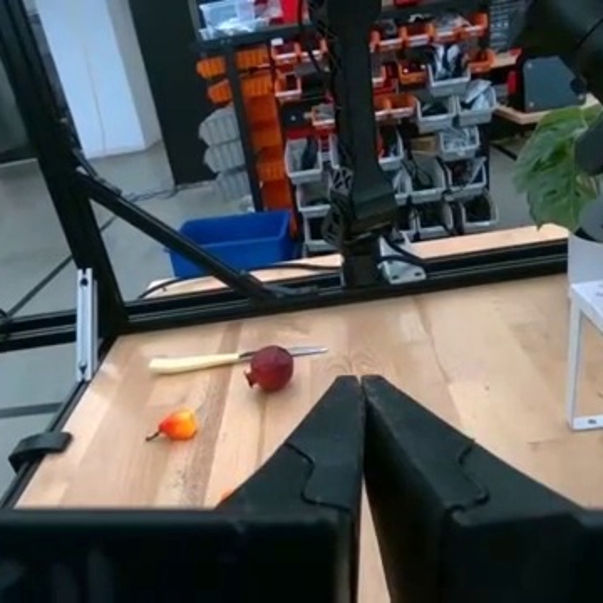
the dark red fruit width across: 4.5 cm
